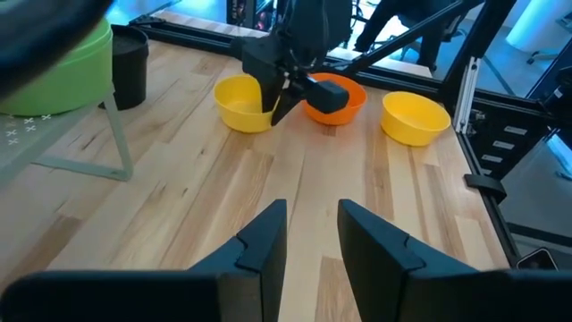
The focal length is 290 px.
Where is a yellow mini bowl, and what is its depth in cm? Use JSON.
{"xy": [430, 122], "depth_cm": 53.1}
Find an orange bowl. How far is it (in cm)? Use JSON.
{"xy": [356, 103], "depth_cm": 54.0}
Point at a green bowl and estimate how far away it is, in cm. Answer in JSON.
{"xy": [72, 86], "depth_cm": 22.0}
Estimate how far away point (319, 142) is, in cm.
47.7
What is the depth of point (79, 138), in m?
0.41
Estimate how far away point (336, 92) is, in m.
0.37
